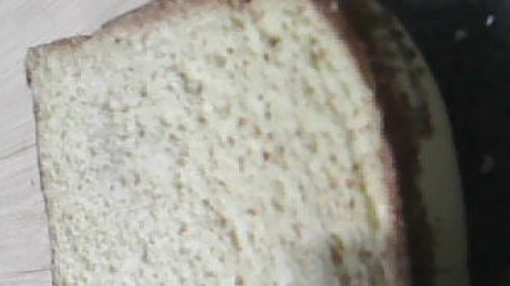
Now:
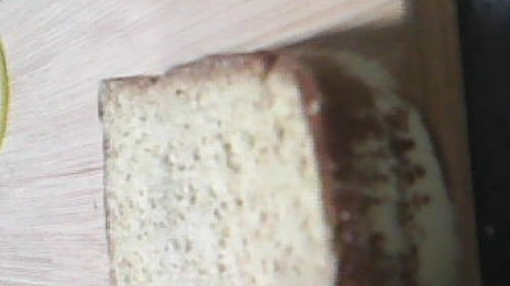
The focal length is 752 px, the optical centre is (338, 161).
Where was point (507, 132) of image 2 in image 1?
hidden
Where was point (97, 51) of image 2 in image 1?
[24, 34]
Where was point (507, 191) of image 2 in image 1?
hidden
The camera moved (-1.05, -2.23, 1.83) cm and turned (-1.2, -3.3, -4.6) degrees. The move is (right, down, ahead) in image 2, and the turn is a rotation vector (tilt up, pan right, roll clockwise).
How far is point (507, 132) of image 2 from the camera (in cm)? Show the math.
In image 1: hidden, so can't triangulate
Depth: about 14.8 cm
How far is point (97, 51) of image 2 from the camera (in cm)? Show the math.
In image 1: (24, 34)
Lens distortion: small
Without the rotation = (24, 34) rotated by (1.2, 3.3, 4.6) degrees = (84, -2)
Shift in y = -2 - 51 = -53 px
Pixels from centre = -2 - 161 = -163 px
Depth = (focal length * move down - pixels from centre * move ahead) / shift = (752 * (-2.23) - (-163) * 1.83) / (-53) = (-1676.96 - (-298.29)) / (-53) = -1378.67 / (-53) = 26.0 cm
